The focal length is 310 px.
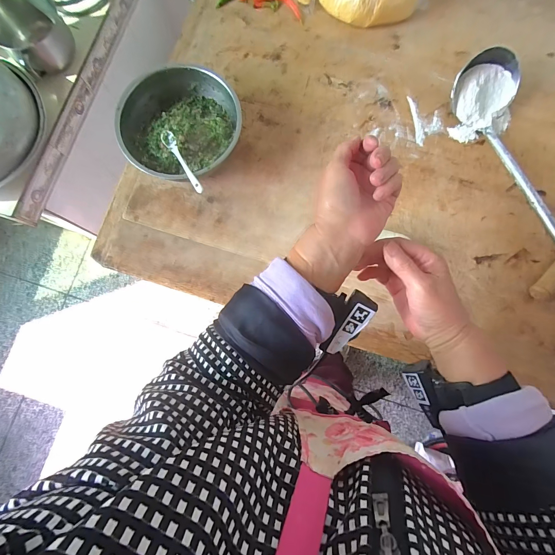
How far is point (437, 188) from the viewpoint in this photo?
0.62 metres

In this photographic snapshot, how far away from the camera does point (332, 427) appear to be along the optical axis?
264 millimetres

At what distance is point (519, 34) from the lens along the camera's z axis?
2.265 ft

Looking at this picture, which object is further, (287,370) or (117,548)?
(287,370)

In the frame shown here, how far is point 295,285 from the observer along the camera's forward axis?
0.908ft

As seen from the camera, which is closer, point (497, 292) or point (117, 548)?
point (117, 548)

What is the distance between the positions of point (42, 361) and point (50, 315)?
0.23 metres

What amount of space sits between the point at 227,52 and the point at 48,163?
533 millimetres

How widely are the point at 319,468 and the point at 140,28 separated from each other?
131.9 cm

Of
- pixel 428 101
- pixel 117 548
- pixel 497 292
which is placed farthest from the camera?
pixel 428 101

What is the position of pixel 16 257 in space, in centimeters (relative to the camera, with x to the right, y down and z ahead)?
(-121.5, -9.2, 141.9)

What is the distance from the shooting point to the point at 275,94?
658mm

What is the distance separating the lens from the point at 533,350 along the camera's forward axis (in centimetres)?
55.9

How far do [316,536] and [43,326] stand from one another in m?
1.65

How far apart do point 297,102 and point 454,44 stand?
15.16 inches

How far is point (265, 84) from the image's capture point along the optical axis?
663 mm

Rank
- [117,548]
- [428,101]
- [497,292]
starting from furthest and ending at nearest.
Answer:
[428,101] → [497,292] → [117,548]

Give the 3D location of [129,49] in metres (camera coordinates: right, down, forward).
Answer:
(-0.486, -0.749, 1.003)

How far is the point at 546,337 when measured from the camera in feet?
1.85

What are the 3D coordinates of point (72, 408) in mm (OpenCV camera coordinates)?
(-999, 638, 1485)

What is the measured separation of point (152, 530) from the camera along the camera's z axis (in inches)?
4.96

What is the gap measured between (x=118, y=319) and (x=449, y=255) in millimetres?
1401

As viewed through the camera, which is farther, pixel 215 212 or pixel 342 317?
pixel 215 212
